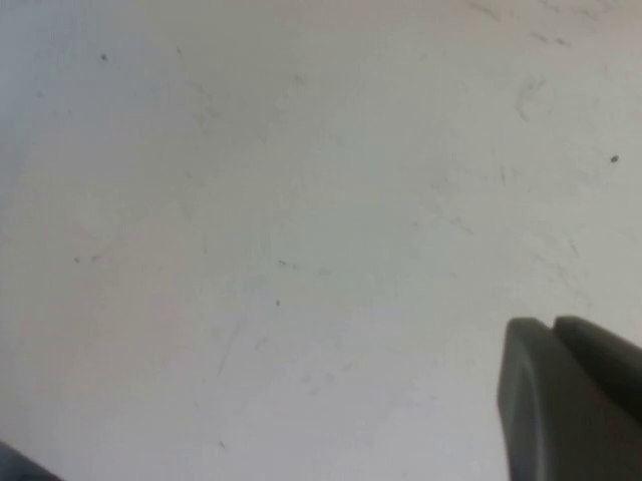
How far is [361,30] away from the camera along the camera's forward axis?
35.2 cm

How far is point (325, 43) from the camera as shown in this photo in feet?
1.162

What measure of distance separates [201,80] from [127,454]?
22.8 centimetres

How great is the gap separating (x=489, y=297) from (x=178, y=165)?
0.198m

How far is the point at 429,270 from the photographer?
34.9cm

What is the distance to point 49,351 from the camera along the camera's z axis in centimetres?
36.8

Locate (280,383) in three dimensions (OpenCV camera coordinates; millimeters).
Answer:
(-19, 81, 361)

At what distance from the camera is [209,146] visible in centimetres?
36.1

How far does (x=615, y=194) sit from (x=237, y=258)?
221 millimetres

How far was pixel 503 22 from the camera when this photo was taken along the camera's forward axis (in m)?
0.346

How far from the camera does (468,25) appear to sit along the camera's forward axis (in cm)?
34.9

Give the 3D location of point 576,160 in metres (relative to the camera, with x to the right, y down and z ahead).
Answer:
(0.148, -0.048, 0.340)

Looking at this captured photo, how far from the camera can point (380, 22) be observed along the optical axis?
352 mm

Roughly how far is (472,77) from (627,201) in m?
0.113

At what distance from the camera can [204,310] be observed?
0.364 metres

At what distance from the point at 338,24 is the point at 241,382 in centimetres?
21.8

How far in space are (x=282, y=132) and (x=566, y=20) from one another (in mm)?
172

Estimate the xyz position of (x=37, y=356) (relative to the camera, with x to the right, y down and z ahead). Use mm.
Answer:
(-166, 66, 368)
